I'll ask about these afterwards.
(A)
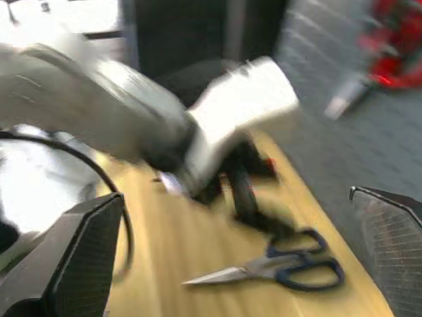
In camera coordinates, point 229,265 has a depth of 37.9 centimeters.
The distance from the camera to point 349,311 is 34.1 centimeters.
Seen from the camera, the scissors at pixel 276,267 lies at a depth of 37.1 centimeters.
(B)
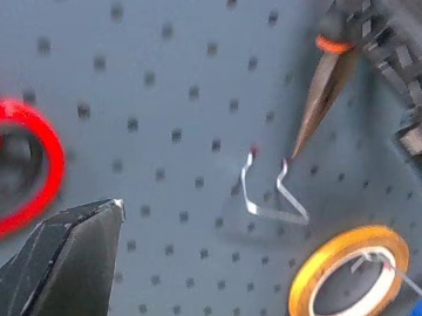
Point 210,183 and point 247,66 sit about 7.0 centimeters from each other.
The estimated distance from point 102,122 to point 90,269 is 15.1 centimeters.
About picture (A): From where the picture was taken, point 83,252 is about 7.3 centimeters away.
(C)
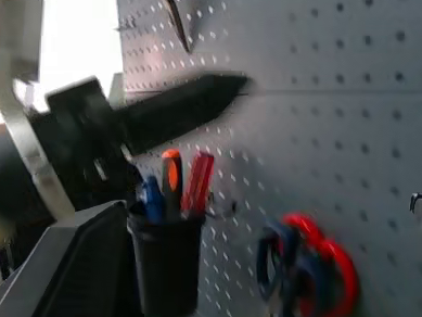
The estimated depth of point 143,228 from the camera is 39.5 centimeters.
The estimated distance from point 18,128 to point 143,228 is 21.0 centimeters.
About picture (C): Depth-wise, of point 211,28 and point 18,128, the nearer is point 18,128.
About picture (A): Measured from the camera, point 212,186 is 26.8 centimeters away.
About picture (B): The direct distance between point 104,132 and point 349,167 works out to 15.6 centimeters.
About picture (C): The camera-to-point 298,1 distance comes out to 31.1 centimeters.
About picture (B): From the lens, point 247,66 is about 24.2 centimeters away.
